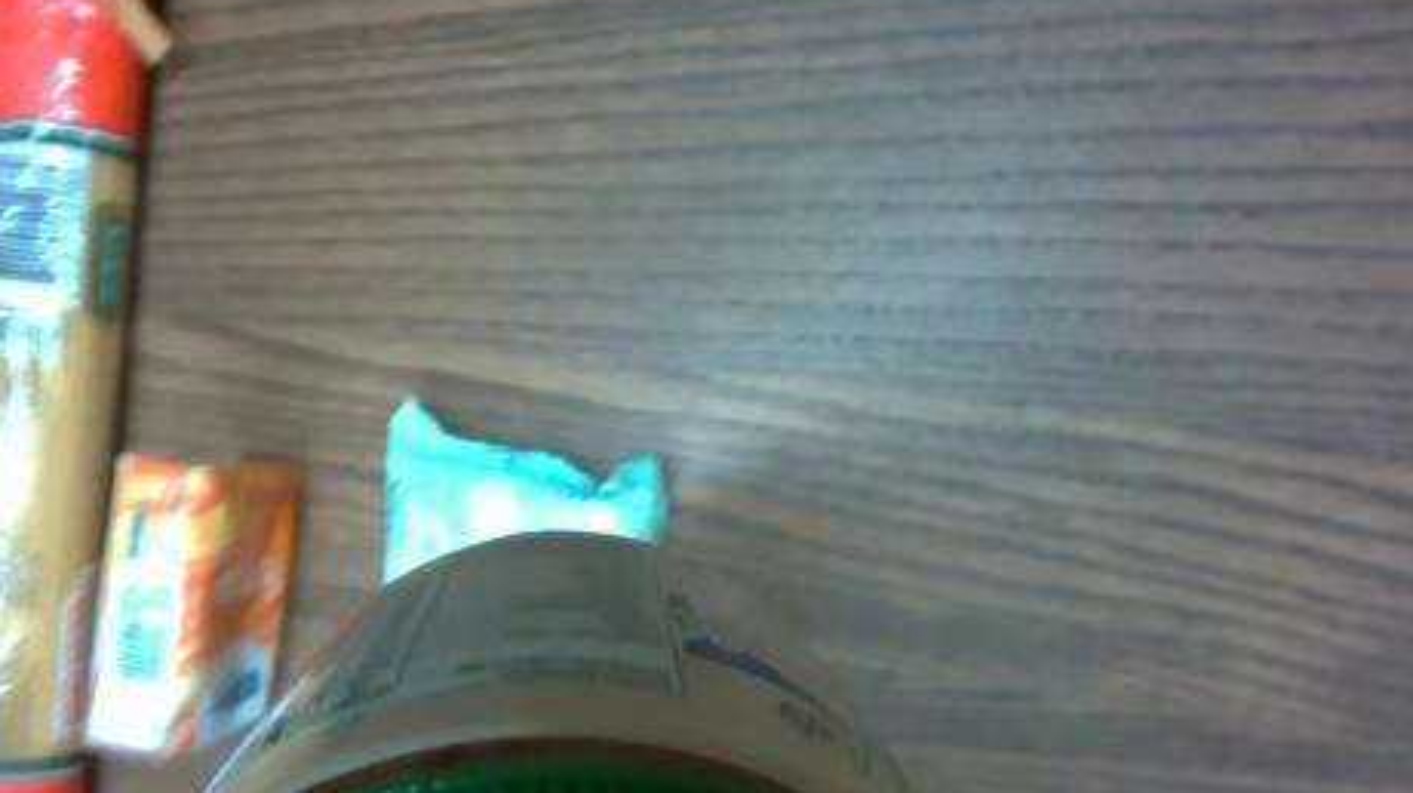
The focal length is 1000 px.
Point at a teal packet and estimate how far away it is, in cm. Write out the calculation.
Location: (477, 493)
Edge pixels: (388, 491), (665, 491)
Size in the image = 665 - 388 = 277 px
Real size: about 7.2 cm
Distance from the camera = focal length * real size / size in the image = 1000 * 7.2 / 277 = 26.0 cm
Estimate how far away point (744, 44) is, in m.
0.261
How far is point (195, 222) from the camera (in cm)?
29.4
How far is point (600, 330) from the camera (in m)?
0.271
